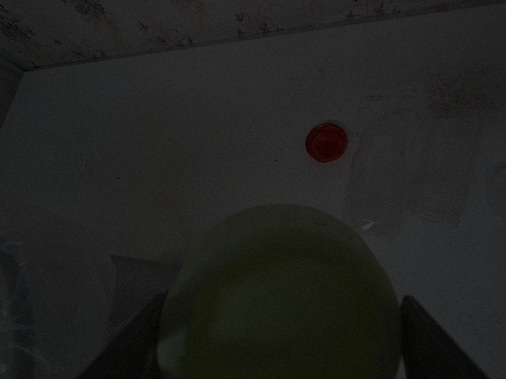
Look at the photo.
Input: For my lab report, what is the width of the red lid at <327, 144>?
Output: 6.6 cm
